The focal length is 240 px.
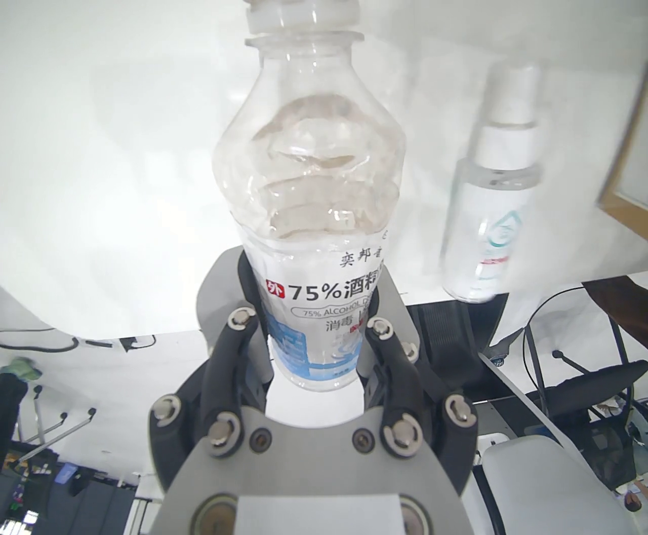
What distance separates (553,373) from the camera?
1.47 metres

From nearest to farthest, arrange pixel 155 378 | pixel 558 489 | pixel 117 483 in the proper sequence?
1. pixel 558 489
2. pixel 155 378
3. pixel 117 483

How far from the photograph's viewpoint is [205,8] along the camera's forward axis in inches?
3.77

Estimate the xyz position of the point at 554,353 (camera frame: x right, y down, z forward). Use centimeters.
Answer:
(141.7, 49.7, 133.3)

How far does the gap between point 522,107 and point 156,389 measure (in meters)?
2.17

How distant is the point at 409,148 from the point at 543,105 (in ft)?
0.25

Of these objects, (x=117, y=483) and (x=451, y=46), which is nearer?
(x=451, y=46)

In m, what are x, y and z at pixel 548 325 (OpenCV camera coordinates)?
(1.244, 0.300, 1.218)

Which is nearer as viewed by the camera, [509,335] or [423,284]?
[423,284]

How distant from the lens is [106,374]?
4.923 feet

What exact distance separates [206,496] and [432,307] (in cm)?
78.0

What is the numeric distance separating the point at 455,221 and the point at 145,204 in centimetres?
20.6

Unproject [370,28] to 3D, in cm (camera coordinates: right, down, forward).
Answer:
(2.5, -10.9, 10.2)

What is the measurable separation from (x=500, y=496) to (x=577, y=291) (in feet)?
4.23

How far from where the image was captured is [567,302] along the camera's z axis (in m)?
1.15

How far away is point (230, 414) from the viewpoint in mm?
61

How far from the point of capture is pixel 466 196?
137 mm

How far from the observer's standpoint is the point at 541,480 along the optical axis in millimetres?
340

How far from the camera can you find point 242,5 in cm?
9.6

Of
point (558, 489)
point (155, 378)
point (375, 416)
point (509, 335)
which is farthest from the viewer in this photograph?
point (155, 378)

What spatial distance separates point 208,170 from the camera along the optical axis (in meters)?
0.14

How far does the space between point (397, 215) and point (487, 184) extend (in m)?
0.06

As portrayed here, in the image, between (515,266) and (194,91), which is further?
(515,266)
